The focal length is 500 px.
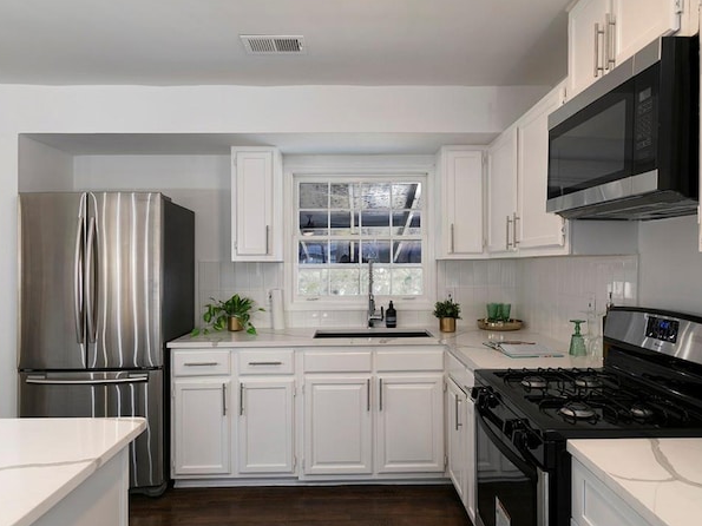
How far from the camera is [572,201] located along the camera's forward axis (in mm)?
1843

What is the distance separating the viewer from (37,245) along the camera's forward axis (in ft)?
9.72

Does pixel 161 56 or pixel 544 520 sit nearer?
pixel 544 520

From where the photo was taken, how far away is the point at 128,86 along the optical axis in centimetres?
302

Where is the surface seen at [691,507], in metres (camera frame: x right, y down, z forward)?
(0.67, 0.48, 0.98)

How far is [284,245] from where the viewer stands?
3689 millimetres

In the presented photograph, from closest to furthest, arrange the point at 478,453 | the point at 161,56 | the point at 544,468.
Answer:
the point at 544,468 → the point at 478,453 → the point at 161,56

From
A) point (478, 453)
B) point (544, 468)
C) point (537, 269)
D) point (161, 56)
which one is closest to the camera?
point (544, 468)

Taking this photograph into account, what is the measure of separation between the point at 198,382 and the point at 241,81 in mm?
1814

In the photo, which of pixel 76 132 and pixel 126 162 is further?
pixel 126 162

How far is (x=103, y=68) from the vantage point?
9.08 ft

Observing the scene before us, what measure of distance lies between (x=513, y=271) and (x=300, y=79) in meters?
2.02

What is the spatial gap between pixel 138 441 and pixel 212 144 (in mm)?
1896

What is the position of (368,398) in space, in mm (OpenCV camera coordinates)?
(108, 818, 3024)

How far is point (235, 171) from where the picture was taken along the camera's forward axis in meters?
3.30

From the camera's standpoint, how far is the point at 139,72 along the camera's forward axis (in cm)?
281

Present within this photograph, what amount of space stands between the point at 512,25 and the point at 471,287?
1904mm

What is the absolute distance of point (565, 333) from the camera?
2871 mm

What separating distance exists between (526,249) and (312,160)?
1774 millimetres

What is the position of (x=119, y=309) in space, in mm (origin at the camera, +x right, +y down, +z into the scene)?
(-1352, 273, 2947)

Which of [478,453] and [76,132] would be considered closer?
[478,453]

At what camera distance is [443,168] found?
3298mm

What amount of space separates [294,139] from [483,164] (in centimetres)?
124
